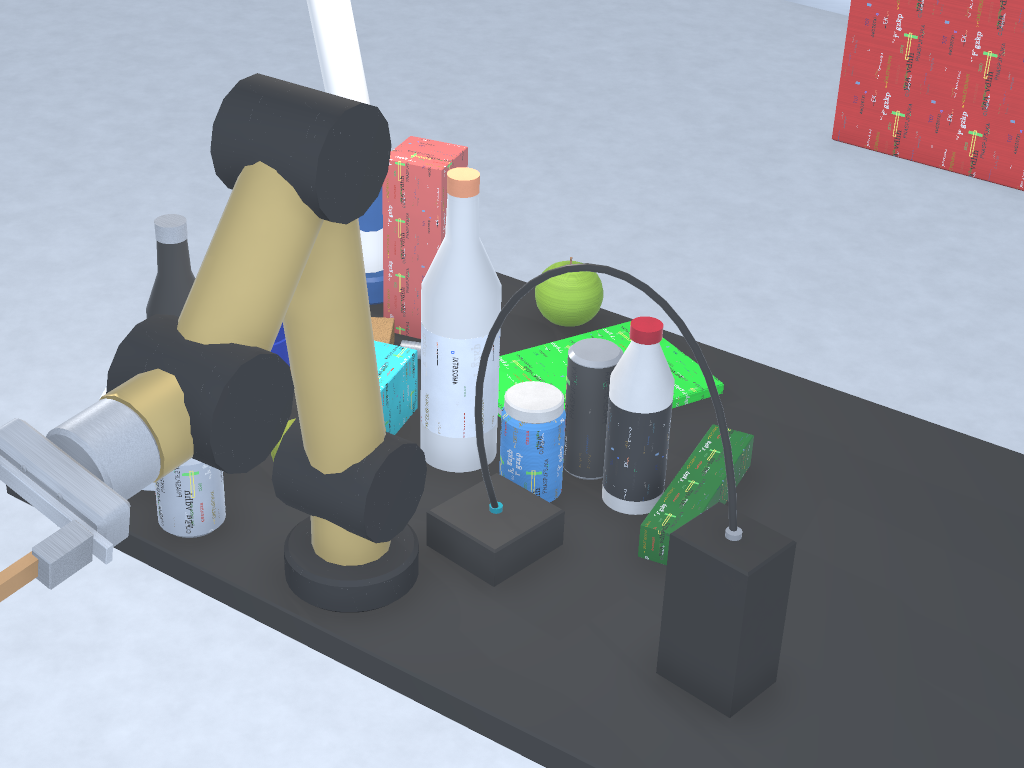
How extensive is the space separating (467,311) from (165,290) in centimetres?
29.3

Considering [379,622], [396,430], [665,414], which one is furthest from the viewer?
[396,430]

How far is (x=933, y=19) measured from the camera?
3714 millimetres

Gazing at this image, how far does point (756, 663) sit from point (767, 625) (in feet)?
0.116

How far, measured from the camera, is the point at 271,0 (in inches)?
186.73

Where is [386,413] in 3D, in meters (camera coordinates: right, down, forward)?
(-0.124, 0.029, 1.655)

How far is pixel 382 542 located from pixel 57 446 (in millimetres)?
396

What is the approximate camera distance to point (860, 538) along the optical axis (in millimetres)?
1564

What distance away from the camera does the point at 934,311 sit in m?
3.254

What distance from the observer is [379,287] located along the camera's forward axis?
6.282 ft

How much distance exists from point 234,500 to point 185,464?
111 millimetres

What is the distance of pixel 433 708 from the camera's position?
1383 millimetres

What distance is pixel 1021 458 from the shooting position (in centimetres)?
169.1

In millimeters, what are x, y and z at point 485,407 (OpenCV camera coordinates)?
(-26, 23, 1611)

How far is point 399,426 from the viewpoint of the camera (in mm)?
1697

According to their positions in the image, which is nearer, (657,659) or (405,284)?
(657,659)

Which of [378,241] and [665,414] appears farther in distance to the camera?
[378,241]
